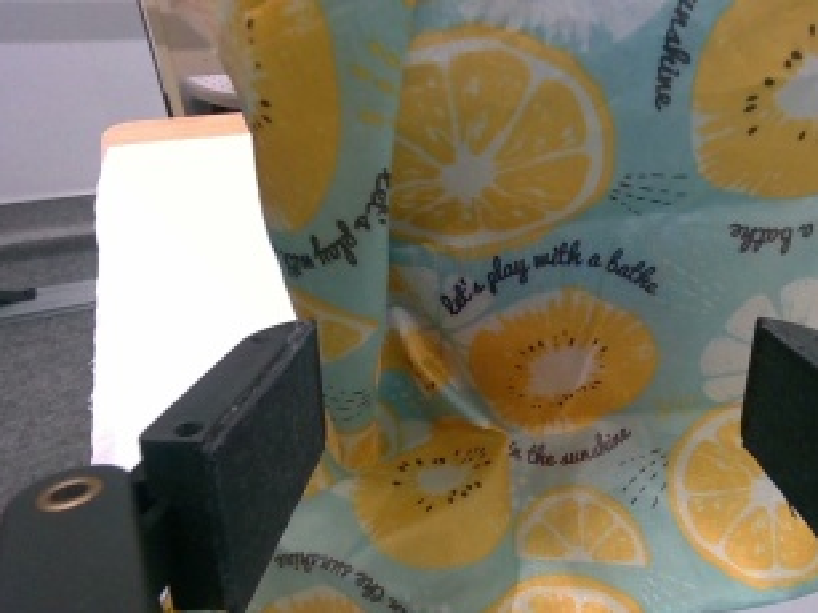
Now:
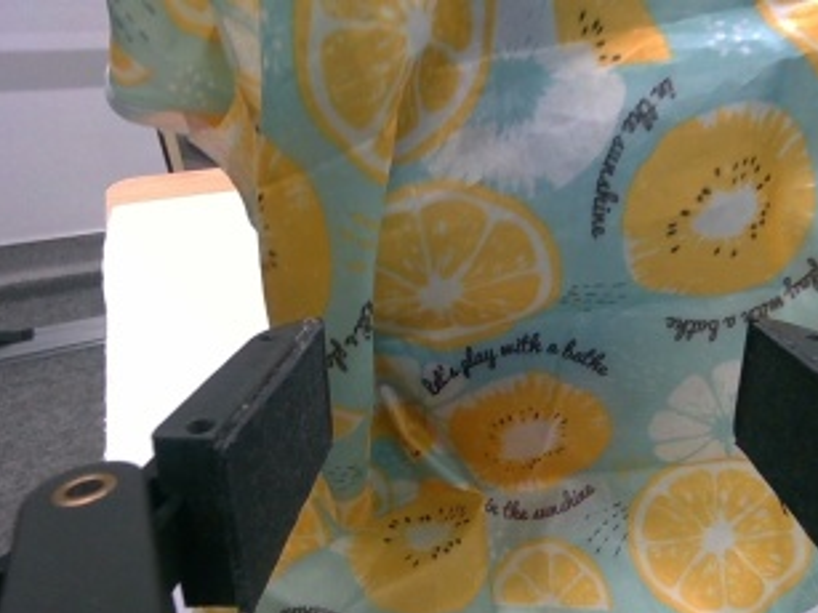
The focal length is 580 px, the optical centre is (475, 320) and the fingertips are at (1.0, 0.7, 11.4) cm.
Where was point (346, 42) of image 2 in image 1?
out of view
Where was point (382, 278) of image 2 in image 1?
[400, 149]
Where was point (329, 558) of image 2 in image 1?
[330, 501]
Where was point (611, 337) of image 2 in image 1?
[664, 247]
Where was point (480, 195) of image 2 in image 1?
[523, 44]
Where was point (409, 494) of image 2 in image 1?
[420, 436]
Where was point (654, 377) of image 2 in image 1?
[712, 296]
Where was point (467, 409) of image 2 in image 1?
[492, 332]
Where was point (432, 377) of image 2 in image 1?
[453, 292]
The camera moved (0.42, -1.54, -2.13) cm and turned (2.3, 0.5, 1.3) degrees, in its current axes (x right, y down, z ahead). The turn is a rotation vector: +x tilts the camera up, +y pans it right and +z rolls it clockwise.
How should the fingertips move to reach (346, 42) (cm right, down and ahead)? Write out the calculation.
In image 1: out of view, so can't triangulate
Depth ≈ 9.8 cm
Right of the camera = (x − centre x) × depth ÷ focal length = (346 − 475) × 9.8 ÷ 580 = -2.2 cm
Down from the camera = (y − centre y) × depth ÷ focal length = (42 − 320) × 9.8 ÷ 580 = -4.7 cm
From the fingertips = (right, down, depth) − fingertips = (-2.2, -4.7, 9.8) − (1.0, 0.7, 11.4) = (-3.2, -5.4, -1.6) cm
Would closing now pinch that exact spot? no
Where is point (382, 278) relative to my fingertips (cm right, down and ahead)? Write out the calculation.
In image 1: (400, 149)
Lens distortion: small
With the camera's turn undone = (400, 149) rotated by (-2.3, -0.5, -1.3) degrees = (392, 176)
Shift in y = 176 − 278 = -102 px
Pixels from centre = 176 − 320 = -144 px
Depth = (focal length × move down − pixels from centre × move ahead) ÷ shift = (580 × (-1.54) − (-144) × (-2.13)) ÷ (-102) = (-893.2 − 306.72) ÷ (-102) = -1199.92 ÷ (-102) = 11.8 cm
Right of the camera = (x − centre x) × depth ÷ focal length = (382 − 475) × 11.8 ÷ 580 = -1.9 cm
Down from the camera = (y − centre y) × depth ÷ focal length = (278 − 320) × 11.8 ÷ 580 = -0.9 cm
From the fingertips = (right, down, depth) − fingertips = (-1.9, -0.9, 11.8) − (1.0, 0.7, 11.4) = (-2.9, -1.6, 0.4) cm
Would closing now pinch that exact spot? maybe
